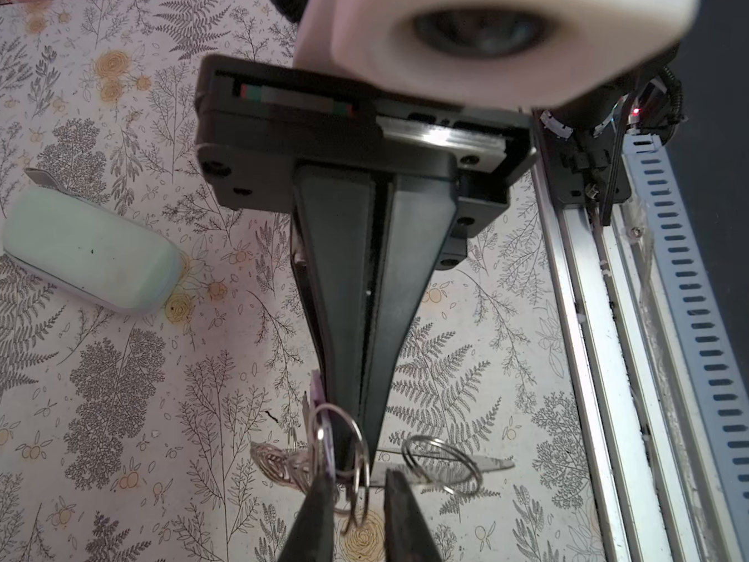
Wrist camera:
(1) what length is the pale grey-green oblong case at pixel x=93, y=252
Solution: 17.4 centimetres
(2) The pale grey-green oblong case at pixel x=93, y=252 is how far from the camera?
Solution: 33.3 centimetres
